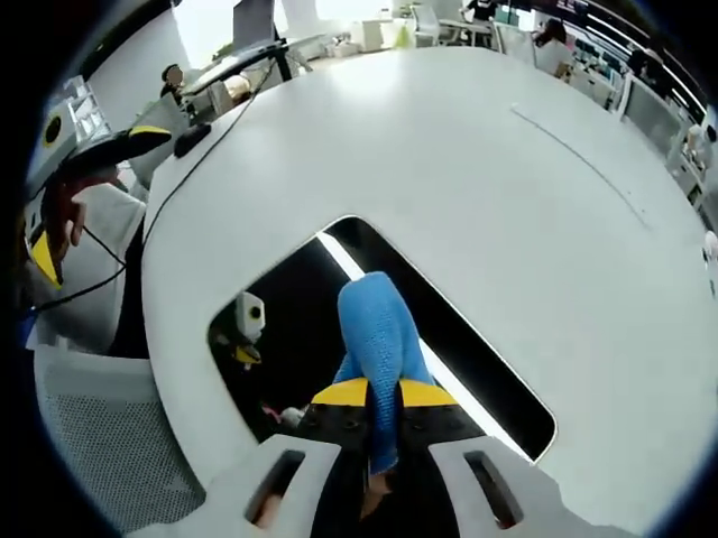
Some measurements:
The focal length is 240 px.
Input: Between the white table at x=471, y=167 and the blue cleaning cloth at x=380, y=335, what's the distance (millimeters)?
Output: 184 millimeters.
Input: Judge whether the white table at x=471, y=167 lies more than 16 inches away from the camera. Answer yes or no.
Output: No.
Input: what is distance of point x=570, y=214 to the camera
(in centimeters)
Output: 16.8 centimeters.
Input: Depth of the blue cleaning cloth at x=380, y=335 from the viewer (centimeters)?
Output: 11.4 centimeters.
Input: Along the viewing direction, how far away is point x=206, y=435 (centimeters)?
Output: 11.9 centimeters.
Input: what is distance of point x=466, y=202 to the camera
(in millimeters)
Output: 182 millimeters.
